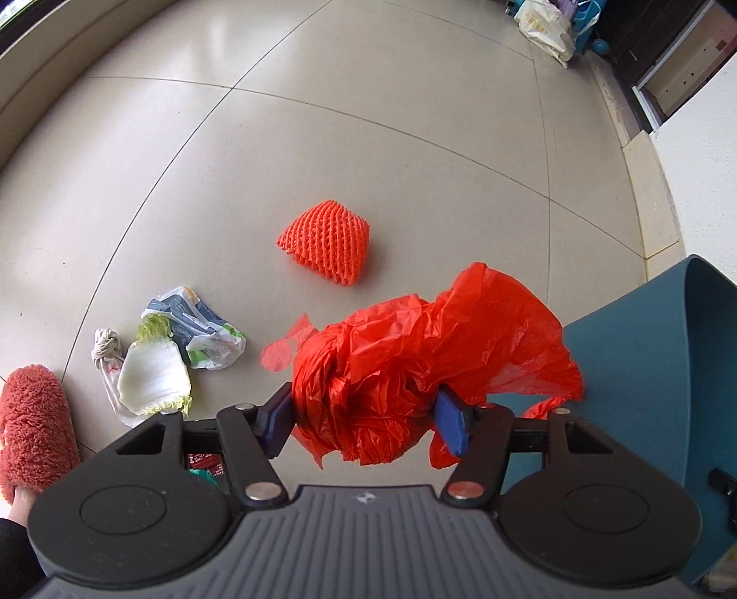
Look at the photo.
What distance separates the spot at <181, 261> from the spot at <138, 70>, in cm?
50.5
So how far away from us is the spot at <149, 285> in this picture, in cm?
36.0
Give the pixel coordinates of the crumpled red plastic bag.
<392, 373>
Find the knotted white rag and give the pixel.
<106, 346>
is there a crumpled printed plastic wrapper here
Yes
